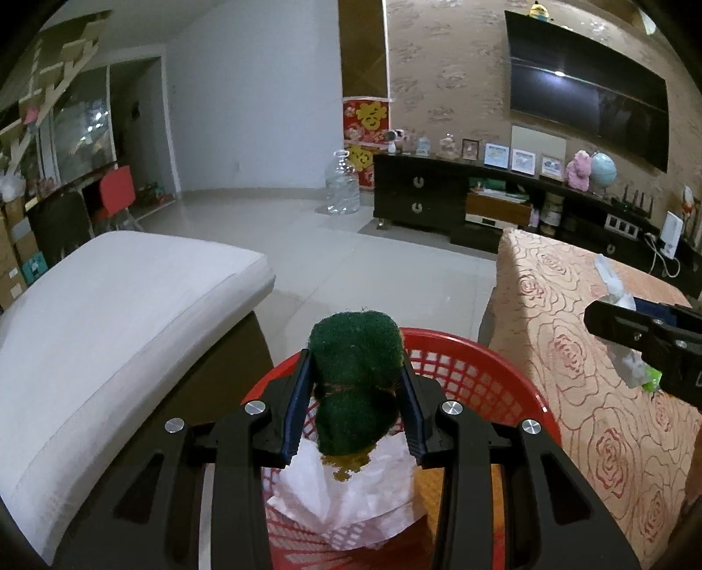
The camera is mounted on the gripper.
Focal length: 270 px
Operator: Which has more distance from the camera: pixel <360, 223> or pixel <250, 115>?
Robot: pixel <250, 115>
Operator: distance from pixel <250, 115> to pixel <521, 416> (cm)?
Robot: 260.2
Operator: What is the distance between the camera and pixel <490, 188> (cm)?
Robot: 121.0
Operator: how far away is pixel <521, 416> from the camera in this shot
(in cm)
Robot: 15.0
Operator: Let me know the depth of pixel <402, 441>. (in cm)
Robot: 19.4
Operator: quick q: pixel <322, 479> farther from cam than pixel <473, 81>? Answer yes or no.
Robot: No.
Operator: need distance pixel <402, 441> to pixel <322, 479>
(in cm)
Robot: 7.3
